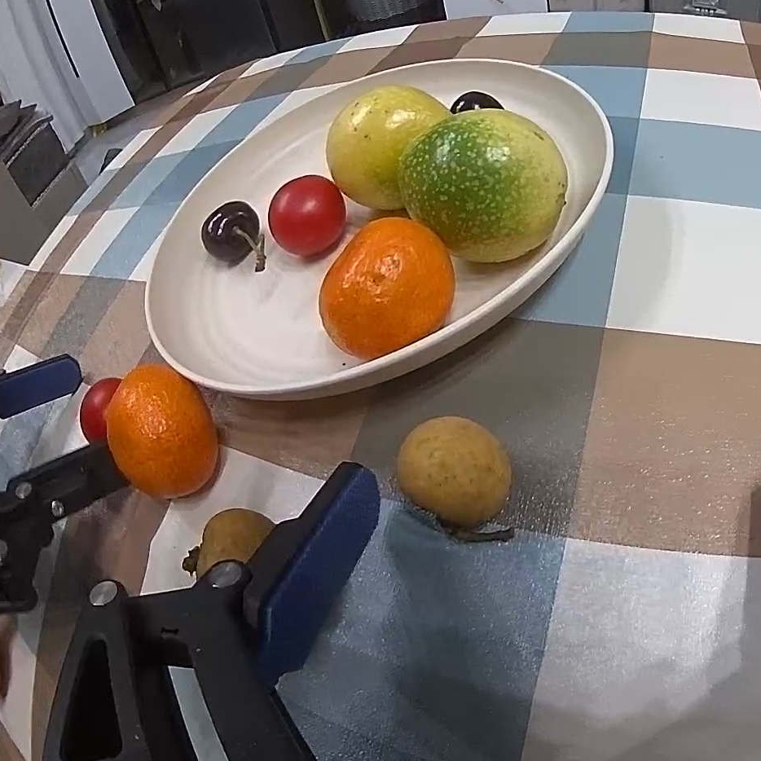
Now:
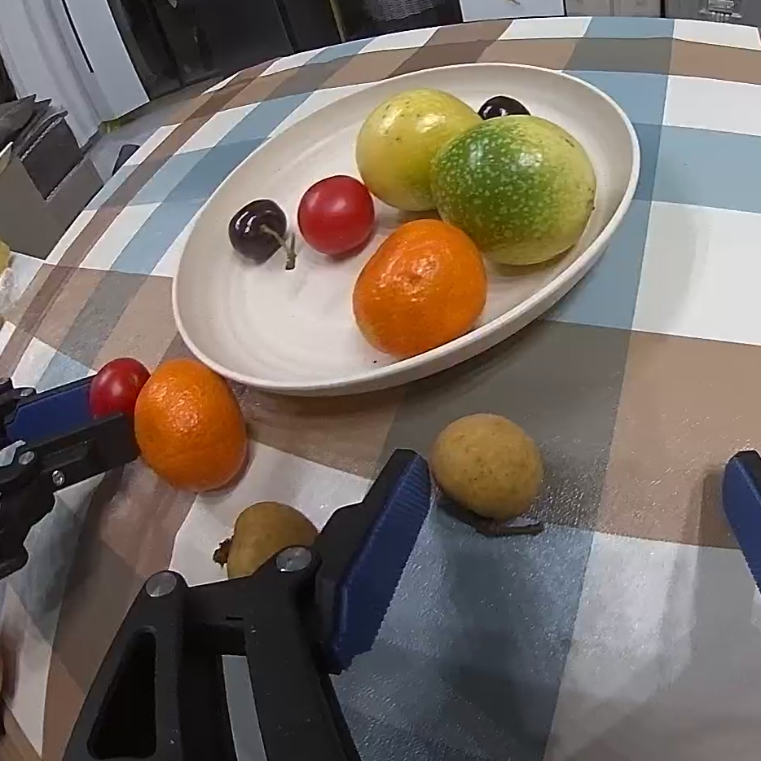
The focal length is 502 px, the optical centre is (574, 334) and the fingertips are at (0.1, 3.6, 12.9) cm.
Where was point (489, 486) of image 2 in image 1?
[454, 492]
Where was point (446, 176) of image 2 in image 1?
[413, 172]
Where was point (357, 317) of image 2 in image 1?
[323, 319]
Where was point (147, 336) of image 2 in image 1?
[125, 341]
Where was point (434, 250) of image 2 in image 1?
[398, 249]
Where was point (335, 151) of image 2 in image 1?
[310, 151]
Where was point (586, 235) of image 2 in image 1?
[557, 231]
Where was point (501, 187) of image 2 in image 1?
[467, 183]
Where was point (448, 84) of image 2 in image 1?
[422, 80]
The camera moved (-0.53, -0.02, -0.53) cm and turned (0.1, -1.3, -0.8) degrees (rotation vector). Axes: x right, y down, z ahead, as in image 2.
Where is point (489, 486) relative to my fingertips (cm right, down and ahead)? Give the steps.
In image 1: (454, 492)
Lens distortion: too large to triangulate
Depth by eye ≈ 11.4 cm
Right of the camera ≈ -2.0 cm
Down from the camera ≈ 3.6 cm
Offset = (right, down, depth) − fingertips = (-2.0, 3.6, 11.4) − (0.1, 3.6, 12.9) = (-2.1, 0.0, -1.5) cm
Would closing now pinch that exact spot? maybe
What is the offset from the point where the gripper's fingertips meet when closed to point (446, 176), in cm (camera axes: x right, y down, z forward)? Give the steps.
In image 1: (413, 172)
Lens distortion: too large to triangulate
Depth by eye ≈ 15.4 cm
Right of the camera ≈ -4.2 cm
Down from the camera ≈ -5.2 cm
Offset = (right, down, depth) − fingertips = (-4.2, -5.2, 15.4) − (0.1, 3.6, 12.9) = (-4.3, -8.8, 2.5) cm
Would closing now pinch that exact spot? no
